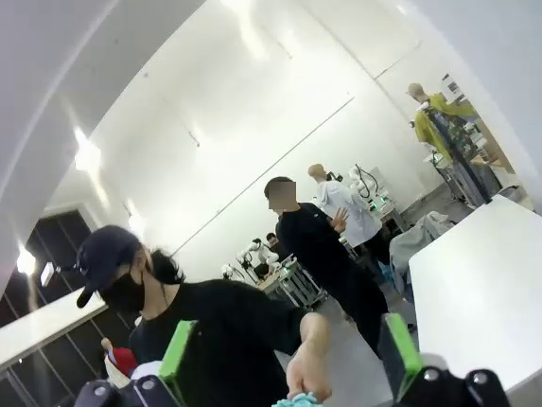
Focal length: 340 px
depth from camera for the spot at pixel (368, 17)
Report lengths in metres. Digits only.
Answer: 5.51
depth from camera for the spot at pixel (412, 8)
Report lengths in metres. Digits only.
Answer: 1.18
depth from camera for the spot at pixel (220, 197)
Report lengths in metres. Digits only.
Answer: 6.15
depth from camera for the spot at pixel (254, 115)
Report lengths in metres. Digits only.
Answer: 5.91
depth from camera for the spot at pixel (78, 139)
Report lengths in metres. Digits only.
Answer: 2.04
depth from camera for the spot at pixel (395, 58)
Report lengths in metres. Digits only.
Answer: 5.52
